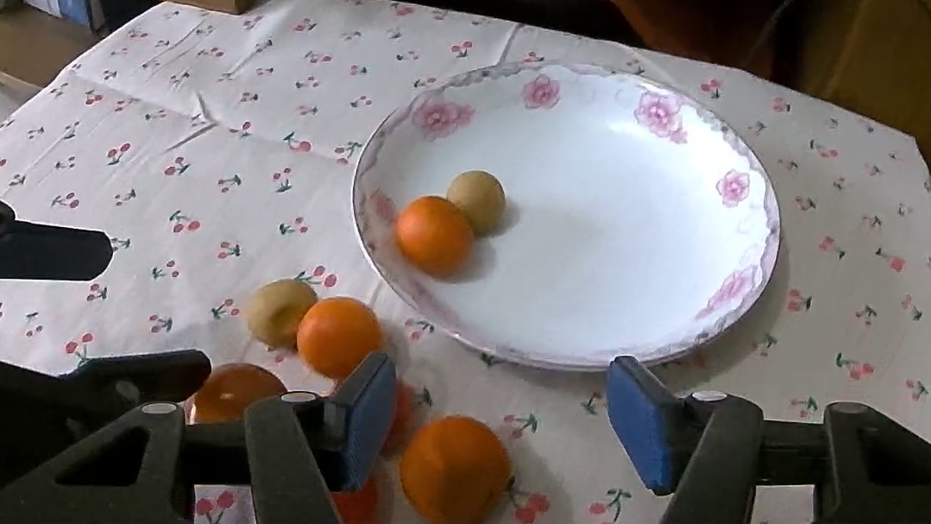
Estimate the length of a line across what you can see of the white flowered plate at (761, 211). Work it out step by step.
Actual size ≈ 17.8 cm
Edges: (353, 200), (778, 233)
Apparent size = √((778 - 353)² + (233 - 200)²) = 426 px
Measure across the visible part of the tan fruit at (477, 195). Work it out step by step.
Actual size ≈ 2.9 cm
Edges: (460, 173), (501, 225)
Apparent size = √((501 - 460)² + (225 - 173)²) = 66 px
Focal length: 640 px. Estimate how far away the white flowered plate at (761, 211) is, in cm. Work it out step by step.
Distance = focal length × actual size / apparent size = 640 × 17.8 / 426 = 26.7 cm
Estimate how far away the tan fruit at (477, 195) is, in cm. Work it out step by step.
Distance = focal length × actual size / apparent size = 640 × 2.9 / 66 = 28.1 cm
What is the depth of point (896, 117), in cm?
38.0
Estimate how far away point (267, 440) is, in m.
0.081
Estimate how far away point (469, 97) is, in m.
0.322
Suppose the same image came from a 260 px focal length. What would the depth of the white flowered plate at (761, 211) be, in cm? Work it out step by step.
Distance = focal length × actual size / apparent size = 260 × 17.8 / 426 = 10.9 cm
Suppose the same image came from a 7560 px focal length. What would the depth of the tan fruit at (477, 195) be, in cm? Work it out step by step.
Distance = focal length × actual size / apparent size = 7560 × 2.9 / 66 = 332.2 cm
